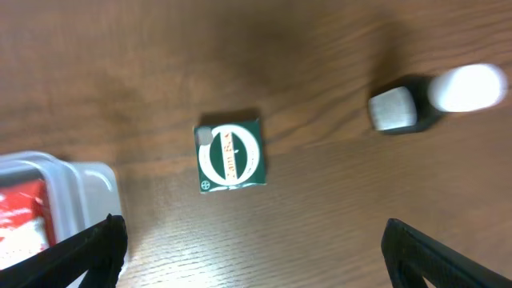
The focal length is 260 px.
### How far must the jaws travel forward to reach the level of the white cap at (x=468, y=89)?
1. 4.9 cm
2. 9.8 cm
2.

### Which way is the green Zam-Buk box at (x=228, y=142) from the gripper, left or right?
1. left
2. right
1.

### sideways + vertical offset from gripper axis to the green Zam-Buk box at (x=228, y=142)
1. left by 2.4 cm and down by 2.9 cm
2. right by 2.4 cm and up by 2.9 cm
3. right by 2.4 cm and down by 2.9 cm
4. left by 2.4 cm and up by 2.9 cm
1.

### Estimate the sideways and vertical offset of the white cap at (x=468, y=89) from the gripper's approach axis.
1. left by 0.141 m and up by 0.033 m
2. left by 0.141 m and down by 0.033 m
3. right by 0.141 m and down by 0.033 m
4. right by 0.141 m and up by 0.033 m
4.

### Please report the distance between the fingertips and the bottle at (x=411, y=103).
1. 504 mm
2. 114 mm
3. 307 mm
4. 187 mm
4.

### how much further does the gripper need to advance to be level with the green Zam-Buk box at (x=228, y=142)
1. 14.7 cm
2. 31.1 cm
1.

